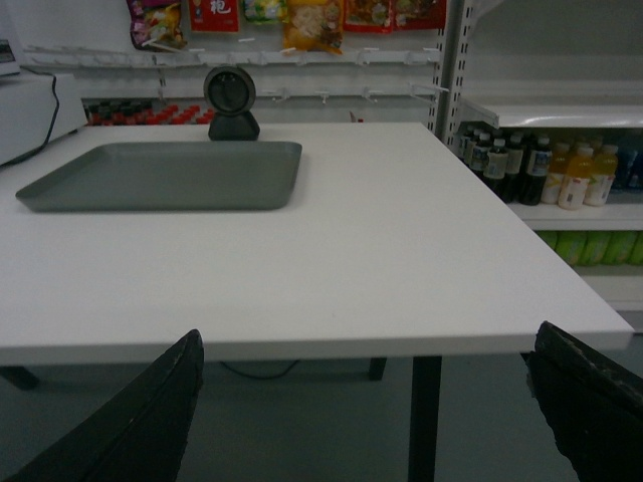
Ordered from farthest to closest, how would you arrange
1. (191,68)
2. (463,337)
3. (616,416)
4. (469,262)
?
(191,68), (469,262), (463,337), (616,416)

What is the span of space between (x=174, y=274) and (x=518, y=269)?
1.089ft

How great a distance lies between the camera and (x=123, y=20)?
1236 millimetres

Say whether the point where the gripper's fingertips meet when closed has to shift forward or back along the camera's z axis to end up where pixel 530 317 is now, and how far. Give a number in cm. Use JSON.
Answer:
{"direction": "forward", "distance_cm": 22.7}

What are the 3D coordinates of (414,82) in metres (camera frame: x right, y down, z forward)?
(0.282, -0.558, 1.349)

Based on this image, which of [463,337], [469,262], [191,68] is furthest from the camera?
[191,68]

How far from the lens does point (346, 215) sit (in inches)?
19.94

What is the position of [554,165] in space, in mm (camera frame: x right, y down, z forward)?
(700, -264, 1260)

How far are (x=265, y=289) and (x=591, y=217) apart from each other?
48.04 inches

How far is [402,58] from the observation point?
129.9cm

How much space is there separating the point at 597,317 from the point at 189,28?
1.332 m

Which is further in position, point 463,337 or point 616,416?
point 463,337

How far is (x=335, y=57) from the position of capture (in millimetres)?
1288

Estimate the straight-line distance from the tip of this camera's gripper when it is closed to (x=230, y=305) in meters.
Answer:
0.261

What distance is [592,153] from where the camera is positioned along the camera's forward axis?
1.204 m

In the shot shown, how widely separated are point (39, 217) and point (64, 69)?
1093 mm

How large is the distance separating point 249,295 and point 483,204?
0.339 metres

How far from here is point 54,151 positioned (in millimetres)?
760

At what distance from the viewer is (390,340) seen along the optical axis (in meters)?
0.308

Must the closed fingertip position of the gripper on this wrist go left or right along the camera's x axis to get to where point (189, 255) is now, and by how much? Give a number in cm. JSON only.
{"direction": "left", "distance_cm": 15.4}

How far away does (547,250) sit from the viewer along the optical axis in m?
0.421

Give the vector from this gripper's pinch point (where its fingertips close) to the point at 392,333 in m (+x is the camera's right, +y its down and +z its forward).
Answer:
(0.039, 0.042, 0.209)

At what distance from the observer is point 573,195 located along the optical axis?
49.00 inches

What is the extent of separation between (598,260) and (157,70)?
5.446 ft

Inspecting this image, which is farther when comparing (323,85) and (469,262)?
(323,85)

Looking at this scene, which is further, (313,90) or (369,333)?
(313,90)

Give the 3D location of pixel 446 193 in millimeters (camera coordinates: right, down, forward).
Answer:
(165, -79, 572)
